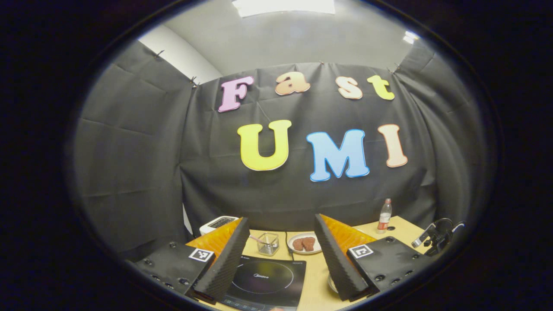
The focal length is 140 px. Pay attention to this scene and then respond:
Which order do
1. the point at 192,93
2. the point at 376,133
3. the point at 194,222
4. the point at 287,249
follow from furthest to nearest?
the point at 192,93, the point at 194,222, the point at 376,133, the point at 287,249

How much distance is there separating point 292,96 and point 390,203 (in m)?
0.976

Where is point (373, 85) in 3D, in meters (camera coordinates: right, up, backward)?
(0.777, 0.654, -0.765)

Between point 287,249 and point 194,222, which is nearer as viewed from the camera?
point 287,249

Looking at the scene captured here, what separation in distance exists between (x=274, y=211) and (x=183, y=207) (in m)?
0.730

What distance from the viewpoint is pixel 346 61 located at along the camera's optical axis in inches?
62.62

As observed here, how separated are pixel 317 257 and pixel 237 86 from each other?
1395 millimetres

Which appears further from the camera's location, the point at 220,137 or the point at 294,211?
the point at 220,137

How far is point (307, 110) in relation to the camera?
0.840 metres

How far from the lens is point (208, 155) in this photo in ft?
2.960

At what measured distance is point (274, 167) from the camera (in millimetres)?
828

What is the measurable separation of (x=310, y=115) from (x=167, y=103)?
1065mm

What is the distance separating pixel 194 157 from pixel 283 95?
0.825 m

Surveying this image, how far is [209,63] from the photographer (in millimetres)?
1620

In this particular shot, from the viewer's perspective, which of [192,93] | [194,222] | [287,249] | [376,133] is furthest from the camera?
[192,93]

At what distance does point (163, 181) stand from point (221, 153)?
49.2 centimetres

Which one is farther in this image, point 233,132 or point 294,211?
point 233,132

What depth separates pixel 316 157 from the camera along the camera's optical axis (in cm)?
79.5

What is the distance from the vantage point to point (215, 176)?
0.874 m

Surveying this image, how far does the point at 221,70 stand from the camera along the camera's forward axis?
6.374 ft

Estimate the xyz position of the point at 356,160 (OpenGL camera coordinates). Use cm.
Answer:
(48.2, -2.3, -74.4)

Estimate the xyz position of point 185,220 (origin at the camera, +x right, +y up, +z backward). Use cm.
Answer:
(-72.9, -57.0, -80.9)

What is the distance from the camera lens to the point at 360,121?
2.515 feet
